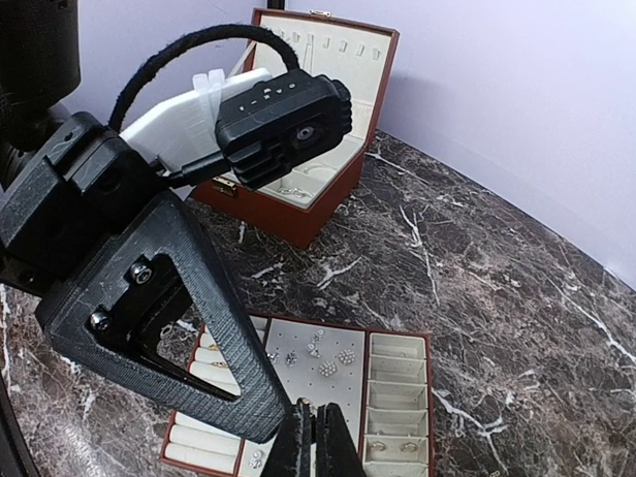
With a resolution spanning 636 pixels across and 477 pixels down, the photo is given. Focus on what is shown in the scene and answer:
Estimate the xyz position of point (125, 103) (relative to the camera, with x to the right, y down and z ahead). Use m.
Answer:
(-0.067, -0.047, 0.105)

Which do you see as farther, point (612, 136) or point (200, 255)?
point (612, 136)

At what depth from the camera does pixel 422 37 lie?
1.750ft

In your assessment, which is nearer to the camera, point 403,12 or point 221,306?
point 221,306

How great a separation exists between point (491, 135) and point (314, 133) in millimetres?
519

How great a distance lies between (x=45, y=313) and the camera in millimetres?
91

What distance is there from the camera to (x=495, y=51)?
0.460 metres

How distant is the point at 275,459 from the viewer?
65 mm

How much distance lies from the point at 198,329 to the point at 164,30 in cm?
57.2

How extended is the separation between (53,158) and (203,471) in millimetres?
240

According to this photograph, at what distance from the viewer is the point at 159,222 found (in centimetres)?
9.9

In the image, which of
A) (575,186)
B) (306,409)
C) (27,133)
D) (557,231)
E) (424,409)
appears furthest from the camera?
(557,231)

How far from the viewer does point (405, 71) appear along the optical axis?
59.2cm

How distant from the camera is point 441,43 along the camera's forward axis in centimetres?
51.7

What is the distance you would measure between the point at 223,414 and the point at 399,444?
216mm

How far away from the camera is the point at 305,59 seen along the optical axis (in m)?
0.488

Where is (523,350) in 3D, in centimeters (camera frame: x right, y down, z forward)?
(23.1, 12.5, 33.7)

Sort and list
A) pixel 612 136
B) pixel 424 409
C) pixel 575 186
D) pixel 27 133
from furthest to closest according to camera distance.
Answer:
pixel 575 186, pixel 612 136, pixel 424 409, pixel 27 133

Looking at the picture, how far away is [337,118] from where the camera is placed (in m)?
0.133

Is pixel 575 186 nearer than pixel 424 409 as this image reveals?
No

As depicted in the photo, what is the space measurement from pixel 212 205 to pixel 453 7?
49.5 centimetres

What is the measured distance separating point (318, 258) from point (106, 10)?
55.7 centimetres

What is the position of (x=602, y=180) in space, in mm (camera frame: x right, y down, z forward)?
(446, -91, 426)
